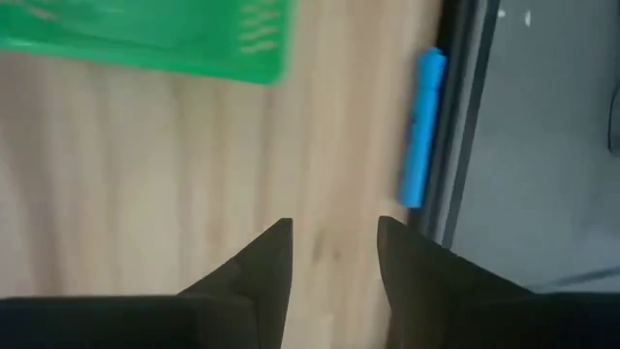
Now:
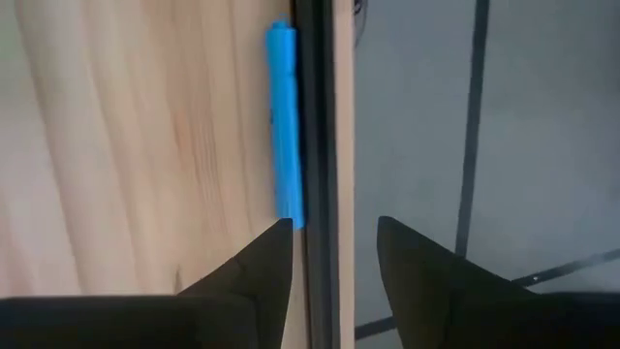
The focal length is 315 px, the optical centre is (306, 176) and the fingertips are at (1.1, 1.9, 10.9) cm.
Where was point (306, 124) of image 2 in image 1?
[437, 128]
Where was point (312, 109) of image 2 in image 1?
[444, 117]
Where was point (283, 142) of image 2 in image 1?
[419, 140]
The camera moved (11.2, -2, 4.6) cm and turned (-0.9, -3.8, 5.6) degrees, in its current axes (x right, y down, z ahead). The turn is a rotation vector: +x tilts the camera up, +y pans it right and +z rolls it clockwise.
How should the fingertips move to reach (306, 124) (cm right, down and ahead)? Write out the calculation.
In image 1: (437, 128)
Lens distortion: small
With the camera's turn undone = (437, 128) rotated by (0.9, 3.8, -5.6) degrees = (457, 107)
Shift in x = 457 - 306 = 151 px
Pixels from centre = 457 - 306 = 151 px
Depth = (focal length * move right - pixels from centre * move ahead) / shift = (315 * 11.2 - 151 * 4.6) / 151 = (3528 - 694.6) / 151 = 2833.4 / 151 = 18.8 cm
Right of the camera = (x - centre x) * depth / focal length = (306 - 306) * 18.8 / 315 = 0.0 cm
Down from the camera = (y - centre y) * depth / focal length = (124 - 176) * 18.8 / 315 = -3.1 cm
From the fingertips = (right, down, depth) - fingertips = (0.0, -3.1, 18.8) - (1.1, 1.9, 10.9) = (-1.1, -5.0, 7.9) cm
Between the fingers? no
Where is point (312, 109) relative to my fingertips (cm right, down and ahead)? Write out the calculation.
In image 1: (444, 117)
Lens distortion: small
With the camera's turn undone = (444, 117) rotated by (0.9, 3.8, -5.6) degrees = (463, 95)
Shift in x = 463 - 312 = 151 px
Pixels from centre = 463 - 306 = 157 px
Depth = (focal length * move right - pixels from centre * move ahead) / shift = (315 * 11.2 - 157 * 4.6) / 151 = (3528 - 722.2) / 151 = 2805.8 / 151 = 18.6 cm
Right of the camera = (x - centre x) * depth / focal length = (312 - 306) * 18.6 / 315 = 0.4 cm
Down from the camera = (y - centre y) * depth / focal length = (109 - 176) * 18.6 / 315 = -4.0 cm
From the fingertips = (right, down, depth) - fingertips = (0.4, -4.0, 18.6) - (1.1, 1.9, 10.9) = (-0.7, -5.9, 7.7) cm
Between the fingers? no
